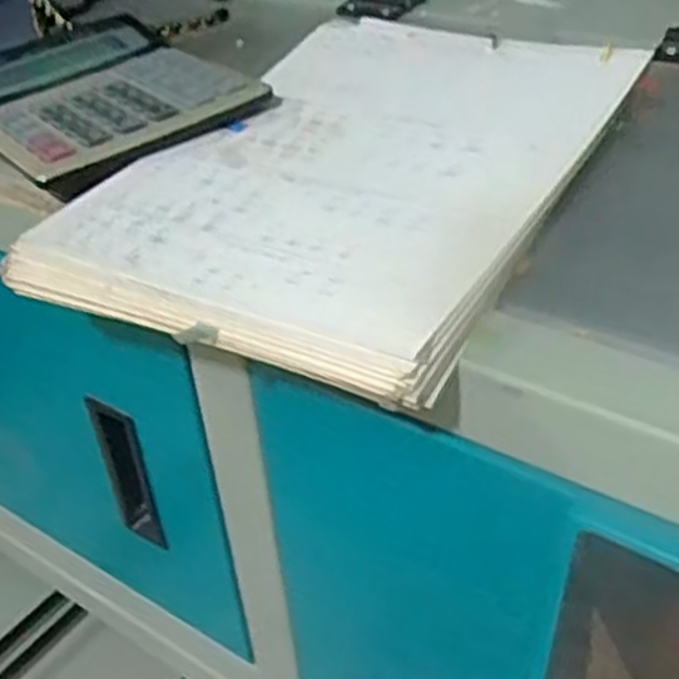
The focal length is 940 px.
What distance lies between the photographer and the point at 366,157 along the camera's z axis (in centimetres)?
47.2

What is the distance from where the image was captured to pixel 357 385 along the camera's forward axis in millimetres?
343

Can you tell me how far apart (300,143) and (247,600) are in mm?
288

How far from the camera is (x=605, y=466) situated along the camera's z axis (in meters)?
0.346

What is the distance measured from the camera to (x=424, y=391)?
0.343 meters

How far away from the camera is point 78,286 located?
1.306 ft

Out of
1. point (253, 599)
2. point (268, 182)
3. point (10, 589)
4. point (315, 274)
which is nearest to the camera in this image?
point (315, 274)

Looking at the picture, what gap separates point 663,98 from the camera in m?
0.525

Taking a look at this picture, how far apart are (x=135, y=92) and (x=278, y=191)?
5.18 inches

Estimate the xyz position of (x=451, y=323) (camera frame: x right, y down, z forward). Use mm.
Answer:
(42, -6, 360)

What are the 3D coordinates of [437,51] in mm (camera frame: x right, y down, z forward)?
(58, -169, 555)

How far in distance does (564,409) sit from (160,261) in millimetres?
178

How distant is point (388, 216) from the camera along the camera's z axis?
428mm

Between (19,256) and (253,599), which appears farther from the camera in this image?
(253,599)

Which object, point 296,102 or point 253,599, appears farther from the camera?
point 253,599

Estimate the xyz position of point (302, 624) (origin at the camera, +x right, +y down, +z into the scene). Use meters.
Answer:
(-0.022, 0.169, 0.559)

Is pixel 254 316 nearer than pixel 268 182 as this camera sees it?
Yes

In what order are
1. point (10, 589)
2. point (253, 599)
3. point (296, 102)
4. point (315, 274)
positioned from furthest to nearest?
1. point (10, 589)
2. point (253, 599)
3. point (296, 102)
4. point (315, 274)

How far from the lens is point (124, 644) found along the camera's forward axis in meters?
0.930

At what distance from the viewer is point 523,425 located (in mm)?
357

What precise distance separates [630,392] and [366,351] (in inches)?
3.85

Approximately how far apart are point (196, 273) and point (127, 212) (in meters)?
0.069

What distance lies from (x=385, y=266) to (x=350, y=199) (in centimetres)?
5.9
